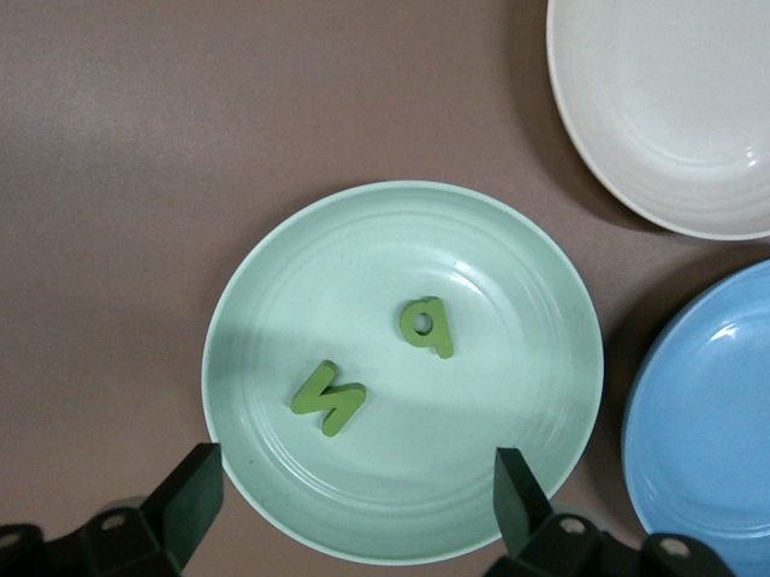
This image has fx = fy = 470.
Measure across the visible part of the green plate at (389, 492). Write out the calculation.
Actual size ≈ 19.5 cm
Opposite edges: (245, 495), (557, 247)
Size in pixels = √((557 − 245)² + (495 − 247)²) = 399 px
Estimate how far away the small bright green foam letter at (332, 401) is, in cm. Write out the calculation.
Actual size ≈ 2.9 cm
Opposite edges: (306, 382), (350, 415)
Size in pixels = √((350 − 306)² + (415 − 382)²) = 55 px
Distance from the camera = focal length × actual size ÷ size in pixels = 470 × 2.9 ÷ 55 = 24.8 cm
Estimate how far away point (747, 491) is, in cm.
27.8
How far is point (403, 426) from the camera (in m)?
0.254
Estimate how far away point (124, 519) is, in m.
0.107
